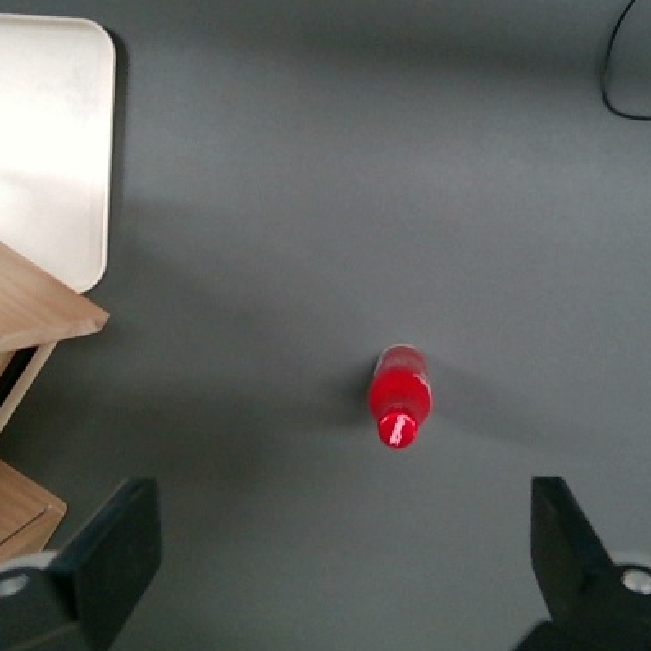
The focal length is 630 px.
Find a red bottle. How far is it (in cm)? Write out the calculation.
Pixel: (400, 396)
Edge pixels: (369, 396), (430, 396)
Apparent size = 430 − 369 = 61 px
True size ≈ 4.9 cm
Depth = focal length × true size ÷ apparent size = 630 × 4.9 ÷ 61 = 50.6 cm
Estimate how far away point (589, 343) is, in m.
0.621
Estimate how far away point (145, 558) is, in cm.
13.7
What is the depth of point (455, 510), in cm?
63.9
